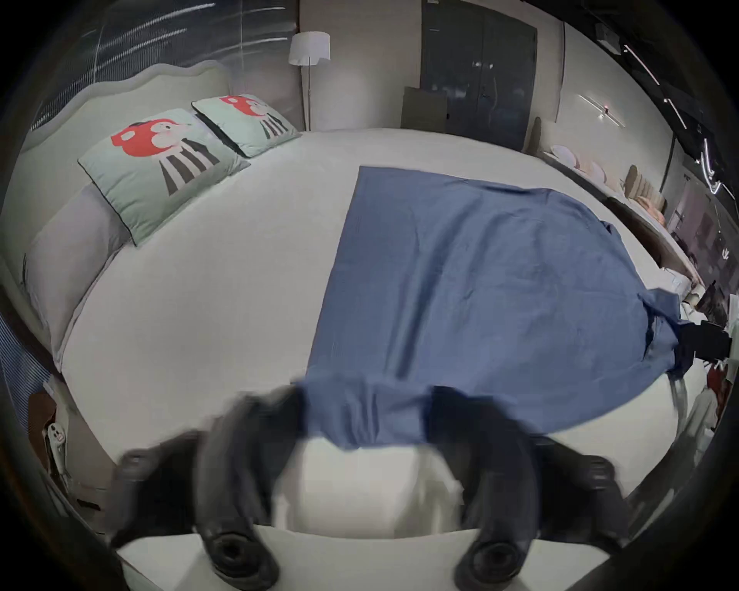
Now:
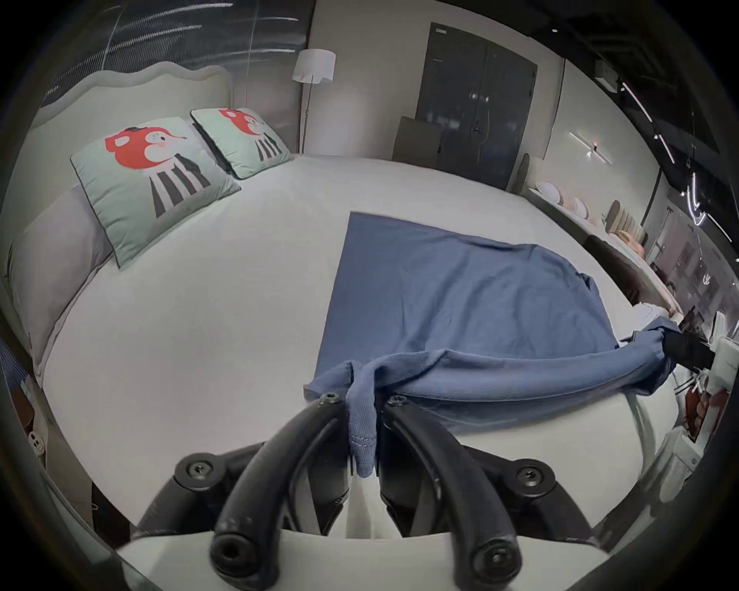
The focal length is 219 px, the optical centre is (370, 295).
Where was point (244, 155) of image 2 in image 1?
[250, 135]
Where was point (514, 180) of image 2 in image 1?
[528, 144]
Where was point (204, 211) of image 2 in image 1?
[215, 186]
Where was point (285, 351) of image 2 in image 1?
[296, 280]
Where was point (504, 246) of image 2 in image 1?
[518, 189]
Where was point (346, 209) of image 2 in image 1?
[355, 165]
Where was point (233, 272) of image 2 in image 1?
[245, 225]
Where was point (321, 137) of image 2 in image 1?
[327, 116]
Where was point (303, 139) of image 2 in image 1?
[308, 118]
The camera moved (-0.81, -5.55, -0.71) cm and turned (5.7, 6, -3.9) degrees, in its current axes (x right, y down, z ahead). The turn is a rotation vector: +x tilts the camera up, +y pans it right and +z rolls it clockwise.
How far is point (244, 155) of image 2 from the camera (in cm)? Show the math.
Match in image 1: (250, 135)
Lens distortion: too large to triangulate
Depth ≈ 62.0 cm
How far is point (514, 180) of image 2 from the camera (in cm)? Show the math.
Match in image 1: (528, 144)
Lens distortion: too large to triangulate
Depth ≈ 235.3 cm
